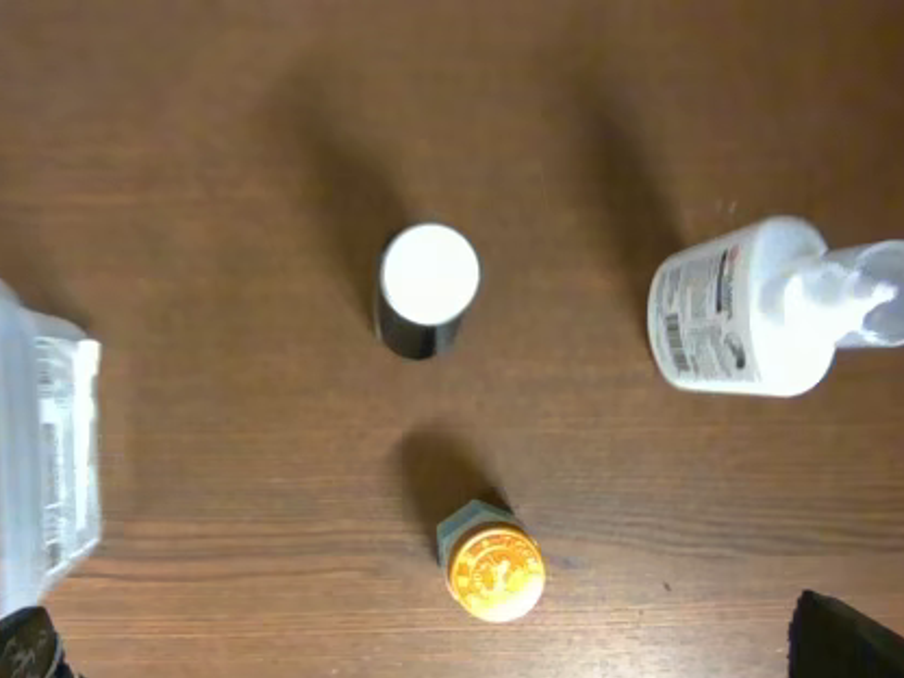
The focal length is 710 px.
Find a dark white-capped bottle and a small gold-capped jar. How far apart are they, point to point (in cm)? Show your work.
Dark white-capped bottle: at (424, 287), depth ~ 21.9 cm
Small gold-capped jar: at (490, 568), depth ~ 28.4 cm
Gap across the image ~ 10.7 cm
Depth gap = 28.4 - 21.9 = 6.5 cm
Distance = sqrt(gap across the image**2 + depth gap**2) = sqrt(10.7**2 + 6.5**2) = 12.5 cm
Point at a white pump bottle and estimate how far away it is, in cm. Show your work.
Position in the image: (772, 316)
Opposite edges: (794, 218), (794, 394)
Apparent size = 394 - 218 = 176 px
Physical size ~ 6.1 cm
Depth = focal length * physical size / apparent size = 710 * 6.1 / 176 = 24.6 cm
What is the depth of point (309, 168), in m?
0.326
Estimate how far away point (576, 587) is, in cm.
33.8
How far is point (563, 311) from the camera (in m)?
0.334
